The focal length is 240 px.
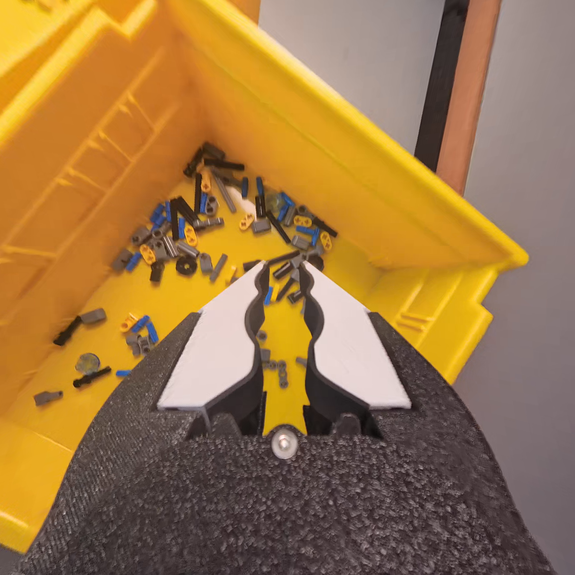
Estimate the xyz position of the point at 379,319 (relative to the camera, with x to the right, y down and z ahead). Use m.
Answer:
(0.035, 0.012, 0.091)

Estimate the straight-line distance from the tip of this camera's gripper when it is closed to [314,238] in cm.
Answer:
5.8

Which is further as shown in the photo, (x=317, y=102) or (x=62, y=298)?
(x=62, y=298)

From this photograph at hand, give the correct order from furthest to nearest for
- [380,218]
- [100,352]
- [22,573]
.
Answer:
[100,352] > [380,218] > [22,573]

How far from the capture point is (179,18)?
0.362 ft

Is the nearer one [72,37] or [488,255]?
[72,37]

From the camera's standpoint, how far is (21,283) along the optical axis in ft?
0.421

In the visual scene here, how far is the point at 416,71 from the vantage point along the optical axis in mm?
219

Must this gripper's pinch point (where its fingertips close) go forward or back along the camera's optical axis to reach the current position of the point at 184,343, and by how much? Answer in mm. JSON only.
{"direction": "back", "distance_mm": 72}

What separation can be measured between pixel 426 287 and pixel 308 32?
234mm

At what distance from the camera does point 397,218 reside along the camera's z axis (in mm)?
144

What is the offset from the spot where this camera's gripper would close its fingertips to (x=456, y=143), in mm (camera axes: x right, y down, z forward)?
(121, -89, 20)

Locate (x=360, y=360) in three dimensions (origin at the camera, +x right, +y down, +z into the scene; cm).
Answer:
(2.3, 2.3, 7.5)

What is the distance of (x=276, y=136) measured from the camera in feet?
0.469

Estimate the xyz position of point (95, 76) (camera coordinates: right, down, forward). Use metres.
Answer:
(-0.080, -0.088, 0.101)

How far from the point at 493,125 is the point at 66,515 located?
0.259 m

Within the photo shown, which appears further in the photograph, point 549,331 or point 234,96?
point 549,331

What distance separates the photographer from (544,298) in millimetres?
181

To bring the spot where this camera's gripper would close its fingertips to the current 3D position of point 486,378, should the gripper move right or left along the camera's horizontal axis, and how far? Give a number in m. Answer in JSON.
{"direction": "right", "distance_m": 0.159}

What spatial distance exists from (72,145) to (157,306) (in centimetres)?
11.3

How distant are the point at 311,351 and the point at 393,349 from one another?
1.06 inches

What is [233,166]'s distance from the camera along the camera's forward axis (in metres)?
0.193

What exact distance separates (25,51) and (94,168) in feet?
0.144

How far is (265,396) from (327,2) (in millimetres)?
340

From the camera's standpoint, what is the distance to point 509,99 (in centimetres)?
16.1

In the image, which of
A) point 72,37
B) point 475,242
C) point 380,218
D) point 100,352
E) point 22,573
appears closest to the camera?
point 22,573

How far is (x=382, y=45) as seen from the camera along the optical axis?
21.5 cm
